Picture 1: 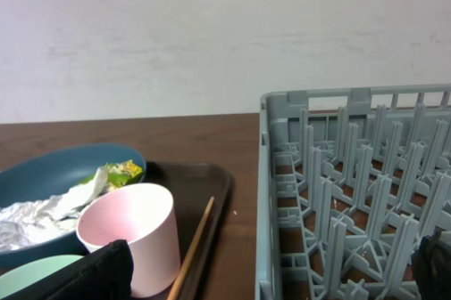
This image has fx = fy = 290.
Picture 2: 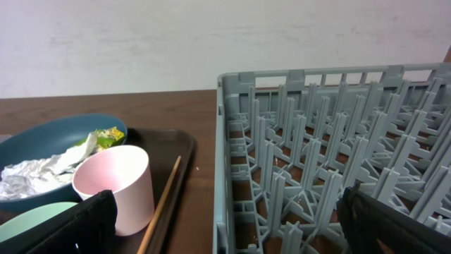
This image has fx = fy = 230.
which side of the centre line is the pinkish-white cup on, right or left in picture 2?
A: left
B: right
A
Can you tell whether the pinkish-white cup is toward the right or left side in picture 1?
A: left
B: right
A
